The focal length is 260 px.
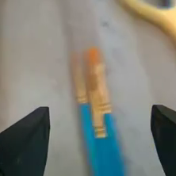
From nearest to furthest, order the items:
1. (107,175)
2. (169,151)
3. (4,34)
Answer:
(169,151) < (107,175) < (4,34)

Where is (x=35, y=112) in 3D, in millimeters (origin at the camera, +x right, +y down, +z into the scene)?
(-20, 9, 98)

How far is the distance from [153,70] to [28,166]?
10.7cm

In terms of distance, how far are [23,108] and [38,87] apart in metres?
0.01

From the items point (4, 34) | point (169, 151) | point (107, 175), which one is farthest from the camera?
point (4, 34)

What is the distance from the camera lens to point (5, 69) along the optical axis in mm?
147

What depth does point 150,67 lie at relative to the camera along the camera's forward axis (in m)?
0.16

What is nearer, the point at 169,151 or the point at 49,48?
the point at 169,151

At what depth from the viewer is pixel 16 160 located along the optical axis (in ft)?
0.22

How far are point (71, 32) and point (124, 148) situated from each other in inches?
3.03

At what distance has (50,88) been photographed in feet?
0.48

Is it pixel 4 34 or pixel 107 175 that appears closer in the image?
pixel 107 175

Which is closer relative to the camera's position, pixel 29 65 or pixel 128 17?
pixel 29 65

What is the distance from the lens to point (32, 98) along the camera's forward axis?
14.3 centimetres

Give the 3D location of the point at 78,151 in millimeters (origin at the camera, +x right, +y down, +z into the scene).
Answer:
(-5, 33, 135)

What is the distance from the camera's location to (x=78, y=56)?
0.512ft

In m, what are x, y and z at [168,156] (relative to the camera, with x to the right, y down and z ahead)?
(0.028, 0.024, 0.094)

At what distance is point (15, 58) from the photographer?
15.0 centimetres

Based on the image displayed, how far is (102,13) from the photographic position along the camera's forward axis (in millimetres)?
171

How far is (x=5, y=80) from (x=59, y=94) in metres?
0.03

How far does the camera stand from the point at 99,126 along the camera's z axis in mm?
140

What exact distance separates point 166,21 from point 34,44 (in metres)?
0.09

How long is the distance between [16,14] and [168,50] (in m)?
0.10
